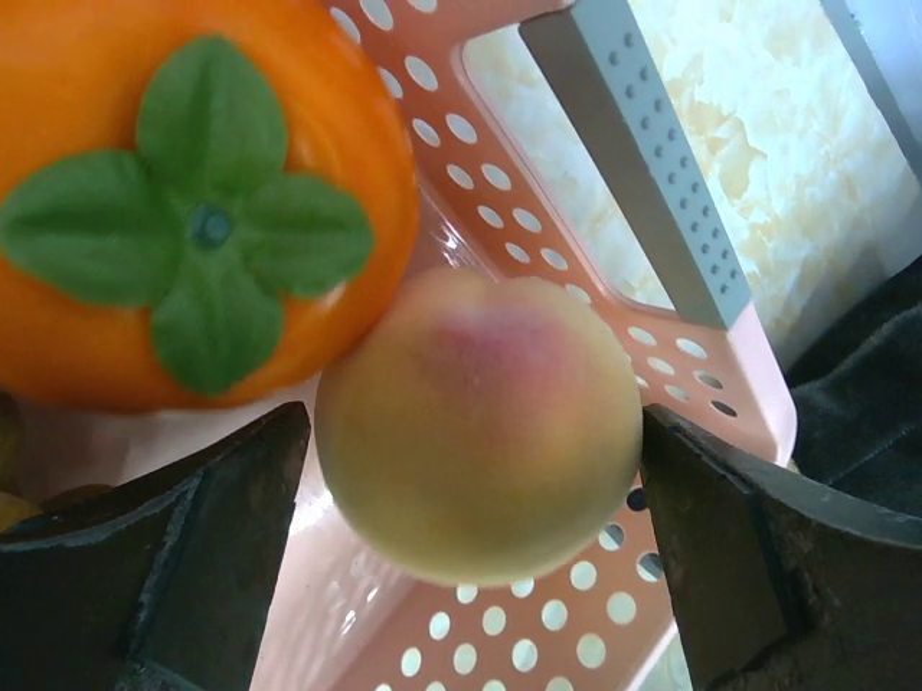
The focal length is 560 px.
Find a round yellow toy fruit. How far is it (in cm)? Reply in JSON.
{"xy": [479, 423], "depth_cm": 10.4}
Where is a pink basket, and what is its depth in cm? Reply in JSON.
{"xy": [353, 625], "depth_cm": 20.2}
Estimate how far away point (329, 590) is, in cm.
19.2
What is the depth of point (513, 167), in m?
0.128
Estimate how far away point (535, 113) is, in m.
0.183
